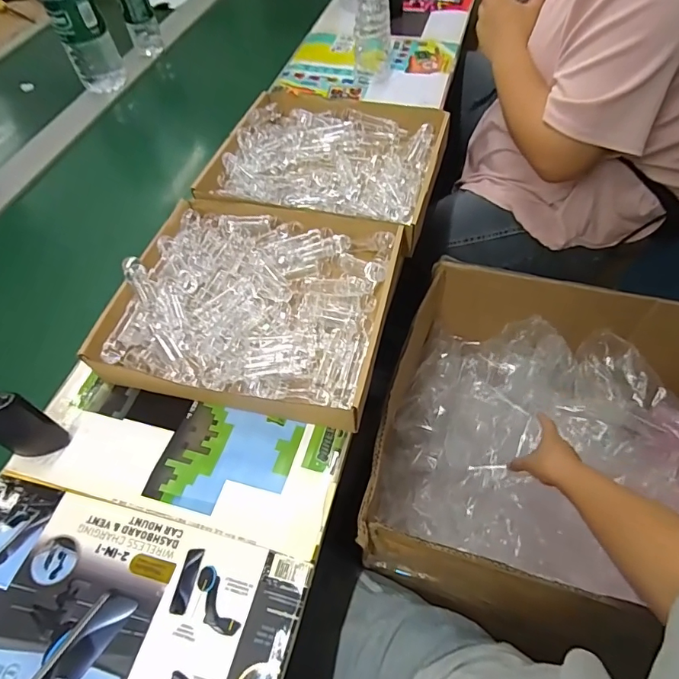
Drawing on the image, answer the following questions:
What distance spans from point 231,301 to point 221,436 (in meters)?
0.149

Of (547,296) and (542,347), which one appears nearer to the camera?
(542,347)

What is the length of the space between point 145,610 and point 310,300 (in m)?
0.341

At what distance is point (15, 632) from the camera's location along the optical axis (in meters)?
0.389

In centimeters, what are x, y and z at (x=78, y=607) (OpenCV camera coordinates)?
(-22.4, 23.1, 39.3)

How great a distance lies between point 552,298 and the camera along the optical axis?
101.5 centimetres

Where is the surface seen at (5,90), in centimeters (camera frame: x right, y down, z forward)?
(-77.7, -58.0, 108.7)

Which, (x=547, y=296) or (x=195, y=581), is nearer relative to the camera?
(x=195, y=581)

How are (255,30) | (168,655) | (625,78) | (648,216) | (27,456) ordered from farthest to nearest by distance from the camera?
(255,30), (648,216), (625,78), (27,456), (168,655)

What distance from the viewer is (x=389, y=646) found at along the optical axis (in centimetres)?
47.8

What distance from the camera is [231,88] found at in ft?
4.683

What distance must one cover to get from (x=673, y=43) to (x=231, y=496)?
2.351ft

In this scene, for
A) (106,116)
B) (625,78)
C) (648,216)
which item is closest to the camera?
(625,78)

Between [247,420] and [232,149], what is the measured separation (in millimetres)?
428

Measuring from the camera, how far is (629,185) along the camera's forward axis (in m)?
0.754

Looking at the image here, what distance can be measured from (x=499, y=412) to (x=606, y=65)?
49.4cm

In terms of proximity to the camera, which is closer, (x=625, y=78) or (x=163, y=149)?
(x=625, y=78)

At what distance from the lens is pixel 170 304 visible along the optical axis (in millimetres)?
515

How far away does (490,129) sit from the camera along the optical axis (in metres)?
0.899

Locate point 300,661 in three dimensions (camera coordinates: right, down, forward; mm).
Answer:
(-42, 344, 485)

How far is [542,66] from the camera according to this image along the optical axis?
2.289ft

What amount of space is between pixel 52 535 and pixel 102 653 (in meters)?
0.119

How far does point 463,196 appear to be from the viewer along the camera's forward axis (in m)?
0.841
